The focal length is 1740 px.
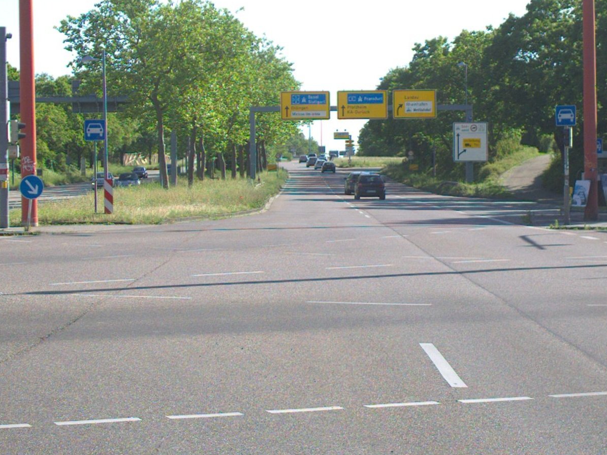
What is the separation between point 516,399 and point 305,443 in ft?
7.82

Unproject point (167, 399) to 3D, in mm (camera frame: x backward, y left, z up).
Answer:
(-11912, 929, -1168)

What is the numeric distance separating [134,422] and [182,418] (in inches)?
13.7

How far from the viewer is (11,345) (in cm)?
1534

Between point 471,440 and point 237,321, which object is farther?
point 237,321

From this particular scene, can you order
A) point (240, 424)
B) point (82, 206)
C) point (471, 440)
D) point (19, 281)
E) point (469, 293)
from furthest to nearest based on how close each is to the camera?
point (82, 206) > point (19, 281) > point (469, 293) > point (240, 424) > point (471, 440)

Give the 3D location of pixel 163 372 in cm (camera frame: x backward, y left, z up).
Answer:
(-1336, 108, -111)

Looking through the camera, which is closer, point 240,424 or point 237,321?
point 240,424

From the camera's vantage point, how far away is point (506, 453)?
9842 millimetres

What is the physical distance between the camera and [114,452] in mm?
9828

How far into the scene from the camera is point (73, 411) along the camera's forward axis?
11.3m

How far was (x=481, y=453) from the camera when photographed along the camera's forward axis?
9791 mm

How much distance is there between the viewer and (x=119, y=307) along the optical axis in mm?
19577

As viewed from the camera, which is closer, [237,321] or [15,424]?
[15,424]

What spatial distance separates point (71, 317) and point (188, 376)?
5291mm

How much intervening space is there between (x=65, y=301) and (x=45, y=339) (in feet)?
14.7

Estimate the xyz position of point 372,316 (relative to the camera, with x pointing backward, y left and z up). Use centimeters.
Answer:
(-1853, -73, -94)

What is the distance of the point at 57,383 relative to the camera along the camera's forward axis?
1274 centimetres

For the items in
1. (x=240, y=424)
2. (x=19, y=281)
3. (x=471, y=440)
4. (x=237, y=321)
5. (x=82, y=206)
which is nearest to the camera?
(x=471, y=440)

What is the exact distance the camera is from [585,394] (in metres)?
12.3

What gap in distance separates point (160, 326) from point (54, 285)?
6.31m

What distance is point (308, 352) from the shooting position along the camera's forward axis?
14948mm

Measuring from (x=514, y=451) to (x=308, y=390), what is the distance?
2780 mm
